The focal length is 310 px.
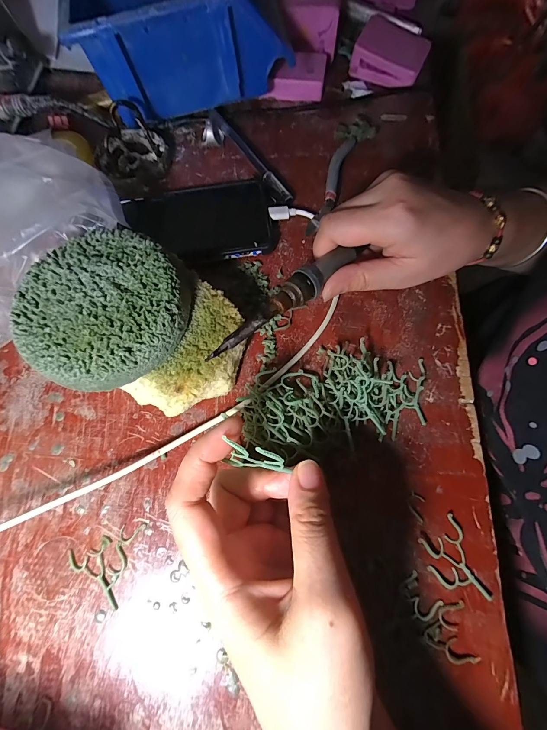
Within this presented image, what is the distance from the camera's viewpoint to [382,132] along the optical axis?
30.6 cm

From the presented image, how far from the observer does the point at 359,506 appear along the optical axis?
0.20 m

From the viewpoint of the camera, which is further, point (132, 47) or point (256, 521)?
point (132, 47)

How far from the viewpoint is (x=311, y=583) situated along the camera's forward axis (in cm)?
11.9

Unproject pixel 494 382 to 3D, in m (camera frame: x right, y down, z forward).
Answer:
(0.171, 0.014, 0.237)

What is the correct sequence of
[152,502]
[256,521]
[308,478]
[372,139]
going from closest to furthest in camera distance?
[308,478] < [256,521] < [152,502] < [372,139]

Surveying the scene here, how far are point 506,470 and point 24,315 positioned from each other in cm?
32.9

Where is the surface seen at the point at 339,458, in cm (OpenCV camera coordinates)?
(4.6, 6.4, 21.1)

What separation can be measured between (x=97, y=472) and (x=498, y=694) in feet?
0.90

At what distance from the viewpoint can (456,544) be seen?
19.3 cm

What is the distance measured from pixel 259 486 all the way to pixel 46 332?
0.15 metres

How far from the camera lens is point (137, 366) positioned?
17.7cm

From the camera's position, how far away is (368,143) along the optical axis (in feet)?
0.98

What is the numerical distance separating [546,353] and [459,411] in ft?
0.21

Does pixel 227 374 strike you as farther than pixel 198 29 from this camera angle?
No

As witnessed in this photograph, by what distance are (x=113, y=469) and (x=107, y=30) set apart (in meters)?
0.32

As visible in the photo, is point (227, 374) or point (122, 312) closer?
point (122, 312)

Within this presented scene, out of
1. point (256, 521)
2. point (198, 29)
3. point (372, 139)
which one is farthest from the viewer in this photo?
point (372, 139)

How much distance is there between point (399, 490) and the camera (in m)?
0.20

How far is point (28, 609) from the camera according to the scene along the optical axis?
0.618 feet

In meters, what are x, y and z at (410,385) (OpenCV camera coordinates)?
(0.101, 0.015, 0.226)

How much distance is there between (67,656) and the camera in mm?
181

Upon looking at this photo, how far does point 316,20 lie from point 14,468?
478mm
